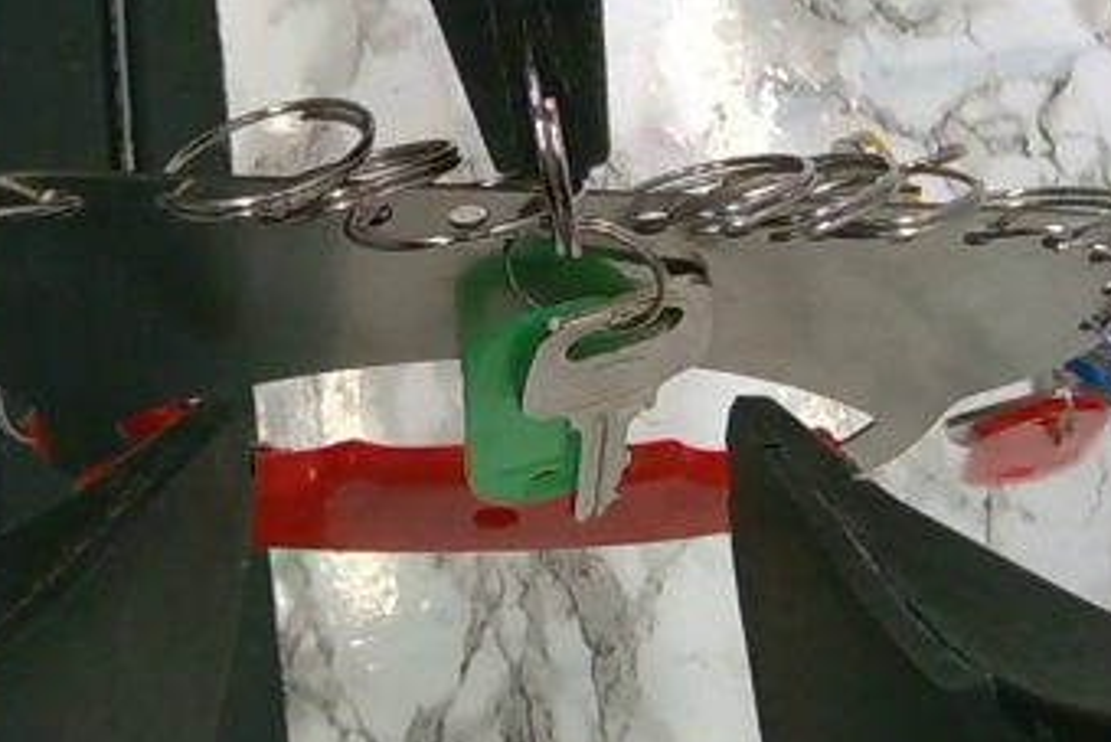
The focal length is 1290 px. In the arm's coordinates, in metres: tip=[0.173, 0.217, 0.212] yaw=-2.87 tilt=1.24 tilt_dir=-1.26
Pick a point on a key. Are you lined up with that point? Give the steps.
Key: at (599, 377)
Going straight down, the gripper lands at: (491, 441)
Error right in the image ≈ 0.014 m
Error up in the image ≈ 0.004 m
Image right, in the arm's axes = (cos(yaw), sin(yaw)) = (cos(-2.87), sin(-2.87)) = (-0.963, -0.268)
Image up, in the arm's axes = (-sin(yaw), cos(yaw)) = (0.268, -0.963)
Move = error right · image right + error up · image up = 0.014 · (-0.963, -0.268) + 0.004 · (0.268, -0.963) = (-0.012, -0.008) m
Target = tip + move = (0.173, 0.217) + (-0.012, -0.008) = (0.161, 0.209) m
Distance to move = √((-0.012)² + (-0.008)²) = 0.014 m
Lined up (within 0.02 m)? 0.014 < 0.02, so yes
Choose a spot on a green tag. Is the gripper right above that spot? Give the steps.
Green tag: at (517, 459)
Going straight down, the gripper lands at: (491, 441)
Error right in the image ≈ 0.003 m
Error up in the image ≈ -0.002 m
Image right, in the arm's axes = (cos(yaw), sin(yaw)) = (cos(-2.87), sin(-2.87)) = (-0.963, -0.268)
Image up, in the arm's axes = (-sin(yaw), cos(yaw)) = (0.268, -0.963)
Move = error right · image right + error up · image up = 0.003 · (-0.963, -0.268) + (-0.002) · (0.268, -0.963) = (-0.003, 0.001) m
Target = tip + move = (0.173, 0.217) + (-0.003, 0.001) = (0.170, 0.218) m
Distance to move = √((-0.003)² + 0.001²) = 0.003 m
Lined up (within 0.02 m)? 0.003 < 0.02, so yes
